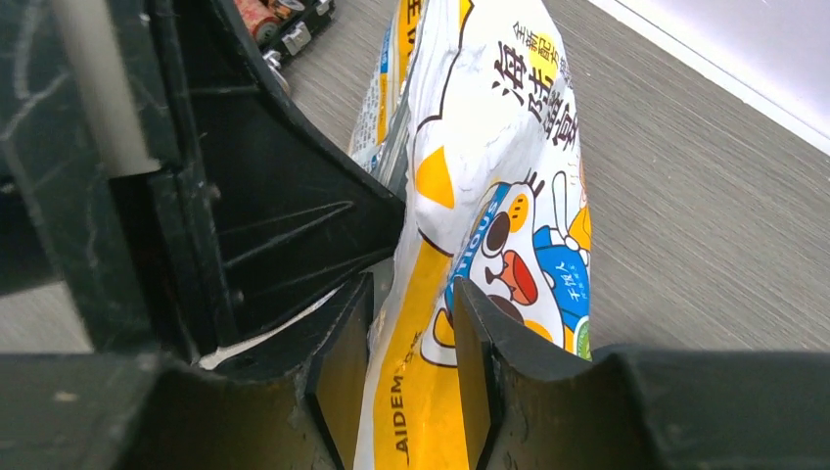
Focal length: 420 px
Lateral shift needed to align the end effector with the bag at pixel (496,225), in centimeters? Use signs: + is left.
-3.8
Forward distance along the gripper's axis, fingertips to the bag at pixel (496,225), in centimeters?
4.0
